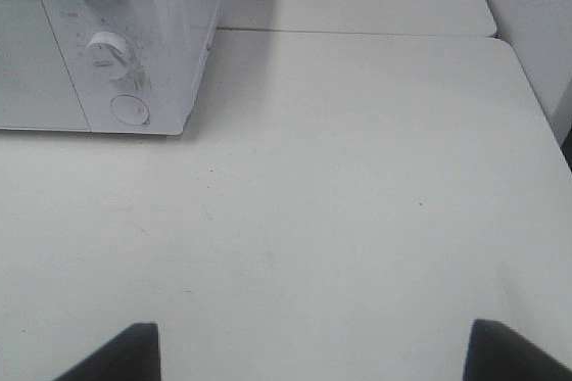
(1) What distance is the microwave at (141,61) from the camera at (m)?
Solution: approx. 0.456 metres
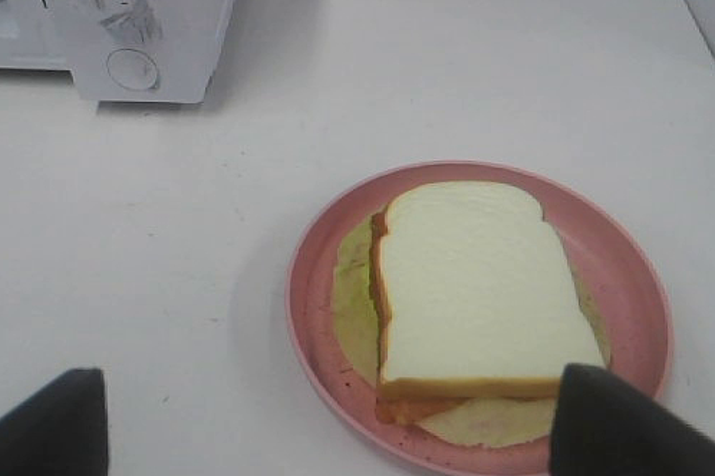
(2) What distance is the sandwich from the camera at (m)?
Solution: approx. 0.375 metres
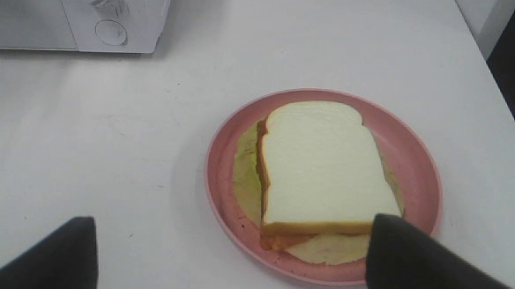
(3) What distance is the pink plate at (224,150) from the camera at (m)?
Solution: approx. 0.432 metres
